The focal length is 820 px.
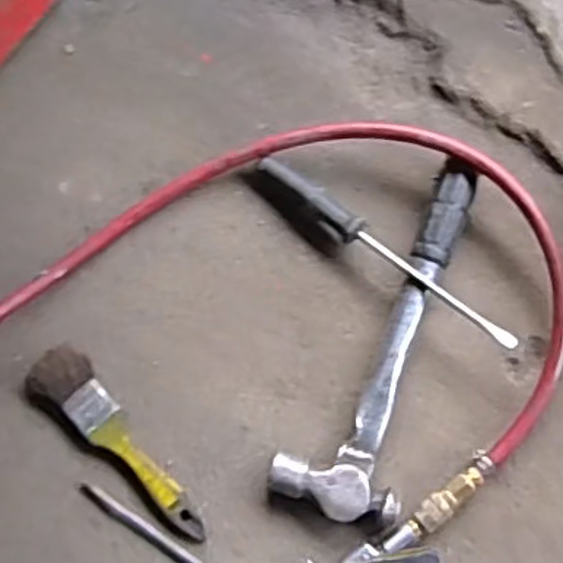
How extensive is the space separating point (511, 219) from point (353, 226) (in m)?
0.129

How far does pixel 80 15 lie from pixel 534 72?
1.253 feet

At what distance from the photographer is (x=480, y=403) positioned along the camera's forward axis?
62.9 cm

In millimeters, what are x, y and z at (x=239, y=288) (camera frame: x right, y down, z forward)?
(-33, 5, 658)

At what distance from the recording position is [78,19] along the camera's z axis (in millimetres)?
703

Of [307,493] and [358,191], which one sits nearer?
[307,493]

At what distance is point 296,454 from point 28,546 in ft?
0.730

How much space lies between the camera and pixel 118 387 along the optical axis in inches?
25.44

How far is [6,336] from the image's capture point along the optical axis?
66.3 centimetres

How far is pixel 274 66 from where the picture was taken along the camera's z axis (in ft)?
2.252

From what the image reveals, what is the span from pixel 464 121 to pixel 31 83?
1.182 ft

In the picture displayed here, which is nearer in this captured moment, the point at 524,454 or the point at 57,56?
the point at 524,454

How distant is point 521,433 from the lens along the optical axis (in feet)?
2.003

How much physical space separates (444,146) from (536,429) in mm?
229

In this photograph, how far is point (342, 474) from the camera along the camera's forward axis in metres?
0.601

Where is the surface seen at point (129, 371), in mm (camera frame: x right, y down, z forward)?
(-120, 71, 649)

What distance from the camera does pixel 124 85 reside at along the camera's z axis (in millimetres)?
688

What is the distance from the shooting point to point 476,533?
2.007 feet

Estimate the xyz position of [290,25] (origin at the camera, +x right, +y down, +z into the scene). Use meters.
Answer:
(0.008, -0.216, 0.692)

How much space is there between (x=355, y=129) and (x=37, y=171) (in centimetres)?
26.4
